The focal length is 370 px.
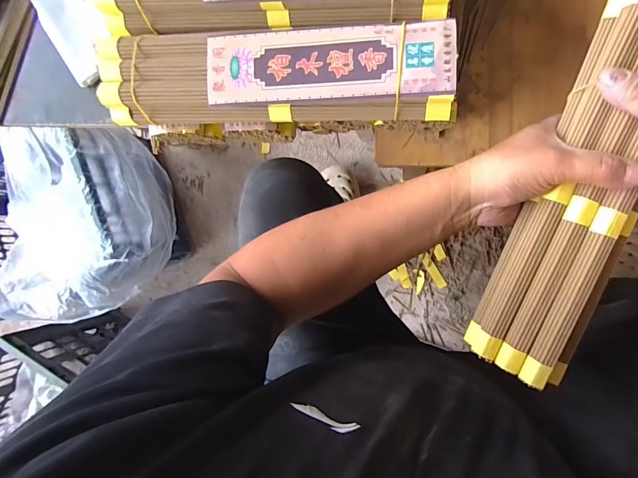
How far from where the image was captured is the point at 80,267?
0.812 metres

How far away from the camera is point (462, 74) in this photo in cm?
40.9

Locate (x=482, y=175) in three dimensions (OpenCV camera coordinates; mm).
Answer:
(134, -52, 294)

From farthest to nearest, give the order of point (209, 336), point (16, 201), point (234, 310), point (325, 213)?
point (16, 201) → point (325, 213) → point (234, 310) → point (209, 336)

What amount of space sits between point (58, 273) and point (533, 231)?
0.839 meters

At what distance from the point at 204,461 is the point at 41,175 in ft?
2.464

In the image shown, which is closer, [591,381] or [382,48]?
[382,48]

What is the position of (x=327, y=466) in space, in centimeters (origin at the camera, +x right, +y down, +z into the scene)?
(0.6, 12.7, 21.0)

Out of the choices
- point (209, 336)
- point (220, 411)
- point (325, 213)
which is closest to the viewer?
point (220, 411)

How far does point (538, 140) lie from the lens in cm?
28.6

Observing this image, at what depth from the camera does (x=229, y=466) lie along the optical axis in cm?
18.8

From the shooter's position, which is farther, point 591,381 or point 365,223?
point 591,381

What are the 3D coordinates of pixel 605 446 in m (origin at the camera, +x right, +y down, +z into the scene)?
(0.294, 0.212, 0.365)

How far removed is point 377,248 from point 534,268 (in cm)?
13.4

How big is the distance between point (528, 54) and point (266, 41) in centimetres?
28.5

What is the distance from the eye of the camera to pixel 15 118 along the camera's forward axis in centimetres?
51.1

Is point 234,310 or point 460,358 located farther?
point 460,358

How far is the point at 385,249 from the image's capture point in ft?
1.077

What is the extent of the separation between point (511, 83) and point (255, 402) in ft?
1.325

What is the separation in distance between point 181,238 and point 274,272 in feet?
2.259

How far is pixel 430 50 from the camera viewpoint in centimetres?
28.8

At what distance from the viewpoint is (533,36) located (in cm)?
38.6

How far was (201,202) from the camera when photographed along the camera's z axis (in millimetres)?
946
